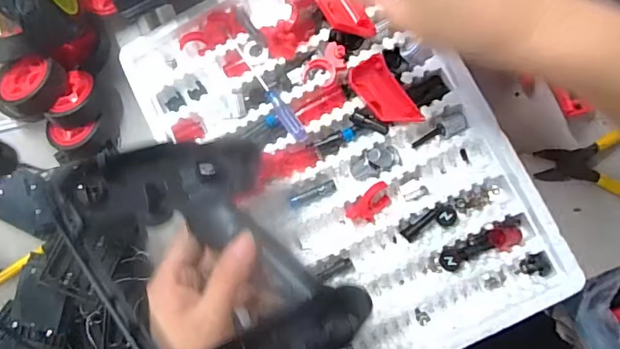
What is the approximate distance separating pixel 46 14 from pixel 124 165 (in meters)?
0.129

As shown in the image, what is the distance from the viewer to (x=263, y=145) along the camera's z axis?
411 millimetres

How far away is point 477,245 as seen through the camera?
1.319 feet

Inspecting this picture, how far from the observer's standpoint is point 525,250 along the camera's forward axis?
38.8 centimetres

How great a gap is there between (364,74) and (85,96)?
24.3cm

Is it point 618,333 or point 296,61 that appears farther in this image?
point 618,333

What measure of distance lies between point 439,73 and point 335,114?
0.299ft

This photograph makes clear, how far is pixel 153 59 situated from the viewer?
17.02 inches

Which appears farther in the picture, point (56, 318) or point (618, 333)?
point (618, 333)

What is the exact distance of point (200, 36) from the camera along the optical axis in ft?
1.382

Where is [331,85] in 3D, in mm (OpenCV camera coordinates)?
(17, -75, 410)

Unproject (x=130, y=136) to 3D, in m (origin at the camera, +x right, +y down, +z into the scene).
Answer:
(-0.174, -0.037, 0.453)

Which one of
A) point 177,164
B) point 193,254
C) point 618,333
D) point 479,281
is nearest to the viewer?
point 193,254

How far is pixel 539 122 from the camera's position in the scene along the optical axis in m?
0.430

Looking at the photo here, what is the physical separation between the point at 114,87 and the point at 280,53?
16.5 cm

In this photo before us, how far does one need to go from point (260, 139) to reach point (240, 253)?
142 mm

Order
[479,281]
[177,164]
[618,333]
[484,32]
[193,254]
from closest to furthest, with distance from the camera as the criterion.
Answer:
1. [484,32]
2. [193,254]
3. [177,164]
4. [479,281]
5. [618,333]

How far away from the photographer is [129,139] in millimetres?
452

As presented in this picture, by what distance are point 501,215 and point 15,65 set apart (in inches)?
16.89

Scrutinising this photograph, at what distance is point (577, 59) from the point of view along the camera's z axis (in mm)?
268

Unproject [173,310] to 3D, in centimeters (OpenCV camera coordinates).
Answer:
(-8.3, 8.2, 28.4)

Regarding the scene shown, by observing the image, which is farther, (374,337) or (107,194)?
(374,337)

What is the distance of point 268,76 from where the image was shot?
1.380 ft
